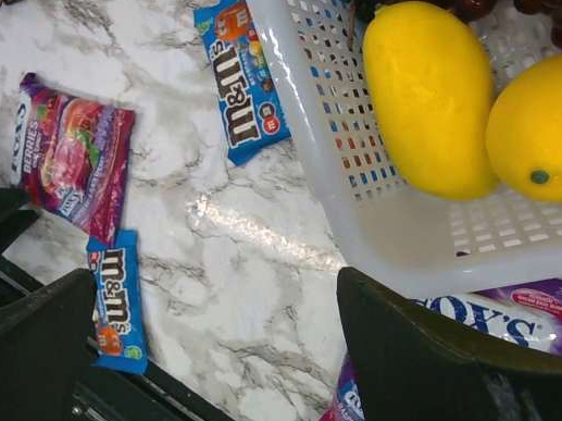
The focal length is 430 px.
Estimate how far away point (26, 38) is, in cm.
46.1
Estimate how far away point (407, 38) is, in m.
0.23
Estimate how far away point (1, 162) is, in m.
0.51
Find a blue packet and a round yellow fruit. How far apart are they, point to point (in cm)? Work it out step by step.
Blue packet: pixel (253, 120), depth ≈ 32.4 cm
Round yellow fruit: pixel (531, 131), depth ≈ 18.4 cm
Difference across the image ≈ 12.0 cm
Depth difference = 32.4 - 18.4 = 14.0 cm
Distance = √(difference across the image² + depth difference²) = √(12.0² + 14.0²) = 18.4 cm
